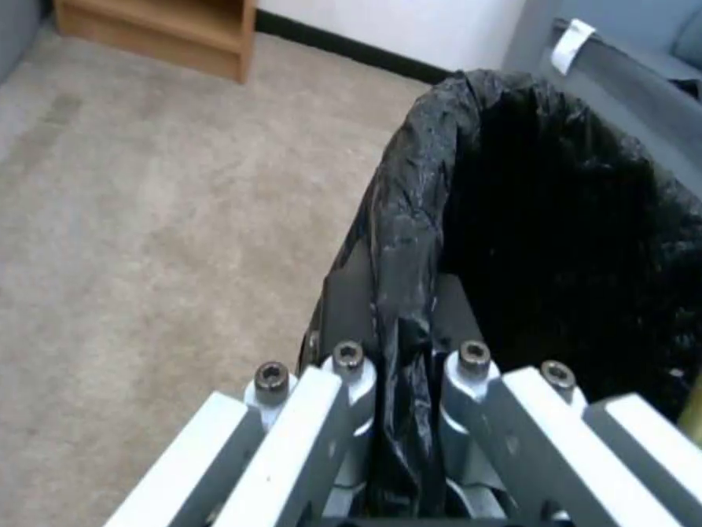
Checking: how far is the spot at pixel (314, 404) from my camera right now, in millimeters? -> 75 mm
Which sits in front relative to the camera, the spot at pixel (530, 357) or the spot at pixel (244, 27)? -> The spot at pixel (530, 357)
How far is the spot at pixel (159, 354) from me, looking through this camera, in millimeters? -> 454 mm
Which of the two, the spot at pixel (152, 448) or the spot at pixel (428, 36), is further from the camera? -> The spot at pixel (428, 36)
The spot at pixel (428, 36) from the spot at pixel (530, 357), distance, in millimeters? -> 1179 mm
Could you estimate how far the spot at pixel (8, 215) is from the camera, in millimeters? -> 513 mm
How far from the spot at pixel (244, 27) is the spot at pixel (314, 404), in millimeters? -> 942 mm
